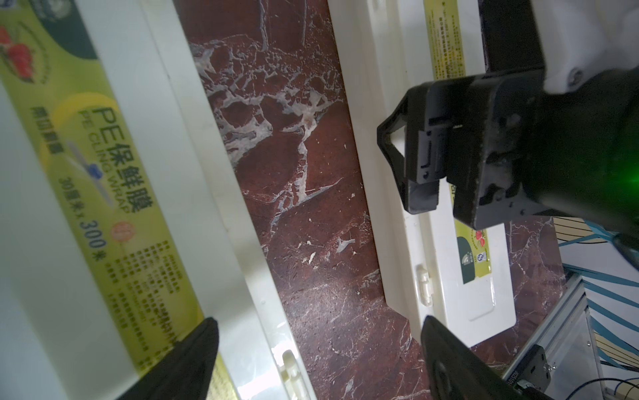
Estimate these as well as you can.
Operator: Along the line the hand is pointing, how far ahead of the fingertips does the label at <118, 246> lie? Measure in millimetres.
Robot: That'd be 13 millimetres.
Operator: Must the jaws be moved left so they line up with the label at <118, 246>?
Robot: yes
